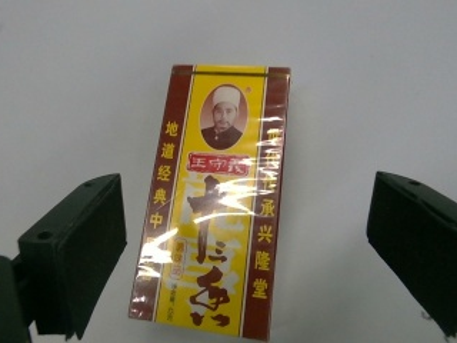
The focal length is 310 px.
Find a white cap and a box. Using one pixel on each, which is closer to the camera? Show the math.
White cap: pixel (226, 93), depth ≈ 14.7 cm
Box: pixel (202, 289), depth ≈ 12.7 cm
Compare the depths: 12.7 < 14.7
Closer to the camera: box
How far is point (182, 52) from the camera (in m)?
0.18
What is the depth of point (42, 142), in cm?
18.3
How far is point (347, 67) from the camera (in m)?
0.17
